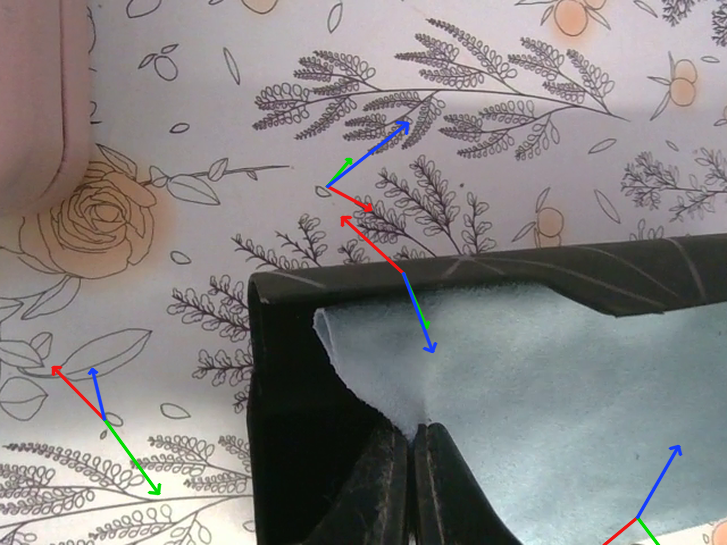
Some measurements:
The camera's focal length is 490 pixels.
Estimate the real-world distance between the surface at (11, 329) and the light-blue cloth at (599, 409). My estimate is 13.4 cm.
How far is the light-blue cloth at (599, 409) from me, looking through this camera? The camera is 11.3 cm from the light-blue cloth at (599, 409).
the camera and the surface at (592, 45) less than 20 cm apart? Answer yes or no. yes
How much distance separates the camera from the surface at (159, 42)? Depth: 11.4 cm.
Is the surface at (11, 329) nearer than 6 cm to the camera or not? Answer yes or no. no
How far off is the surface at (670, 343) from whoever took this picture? 11.5 cm from the camera.
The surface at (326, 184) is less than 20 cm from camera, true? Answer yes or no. yes
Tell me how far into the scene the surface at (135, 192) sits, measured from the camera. Close to 11.6 cm.
